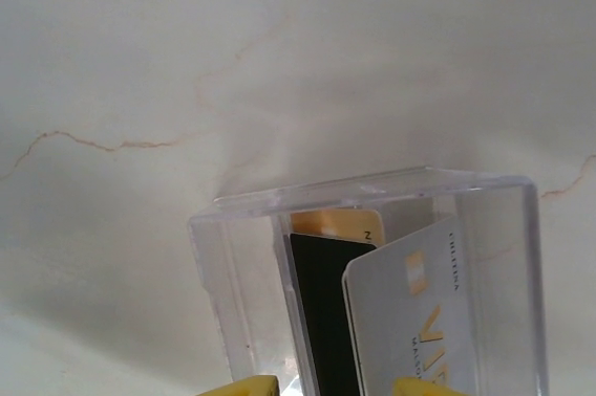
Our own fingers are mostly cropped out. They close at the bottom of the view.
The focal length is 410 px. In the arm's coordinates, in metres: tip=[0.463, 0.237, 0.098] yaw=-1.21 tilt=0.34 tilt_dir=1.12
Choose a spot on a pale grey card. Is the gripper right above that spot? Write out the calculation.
Pale grey card: at (416, 342)
Where the gripper would land: (347, 365)
Offset right in the image ≈ 0.016 m
Offset up in the image ≈ -0.002 m
Image right, in the arm's axes = (cos(yaw), sin(yaw)) = (cos(-1.21), sin(-1.21)) = (0.353, -0.936)
Image up, in the arm's axes = (-sin(yaw), cos(yaw)) = (0.936, 0.353)
Move = offset right × image right + offset up × image up = 0.016 × (0.353, -0.936) + (-0.002) × (0.936, 0.353) = (0.004, -0.016) m
New position = tip + move = (0.463, 0.237) + (0.004, -0.016) = (0.467, 0.221) m
Length of the move = √(0.004² + (-0.016)²) = 0.016 m
Lined up (within 0.02 m)? 0.016 < 0.02, so yes
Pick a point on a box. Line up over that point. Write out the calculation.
Box: at (237, 300)
Where the gripper would land: (347, 365)
Offset right in the image ≈ -0.064 m
Offset up in the image ≈ -0.012 m, after correcting for the viewing angle (in raw pixels, the point is above the landing spot)
Image right, in the arm's axes = (cos(yaw), sin(yaw)) = (cos(-1.21), sin(-1.21)) = (0.353, -0.936)
Image up, in the arm's axes = (-sin(yaw), cos(yaw)) = (0.936, 0.353)
Move = offset right × image right + offset up × image up = -0.064 × (0.353, -0.936) + (-0.012) × (0.936, 0.353) = (-0.034, 0.056) m
New position = tip + move = (0.463, 0.237) + (-0.034, 0.056) = (0.429, 0.293) m
Length of the move = √((-0.034)² + 0.056²) = 0.066 m
Lined up before moving (within 0.02 m)? 0.066 ≥ 0.02, so no
